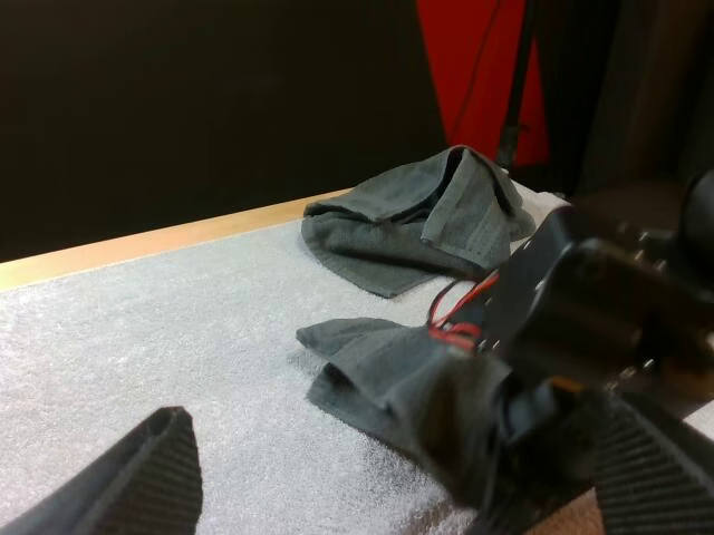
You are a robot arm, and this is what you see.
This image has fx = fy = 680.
pixel (241,299) distance from viewpoint:
66 cm
pixel (305,182) distance from viewpoint:
101 cm
pixel (639,312) distance from viewpoint:
26 cm
pixel (259,57) distance from viewpoint:
87 cm
pixel (39,338) distance from viewpoint:
60 cm
pixel (600,127) distance from viewpoint:
123 cm
pixel (191,283) camera range:
68 cm
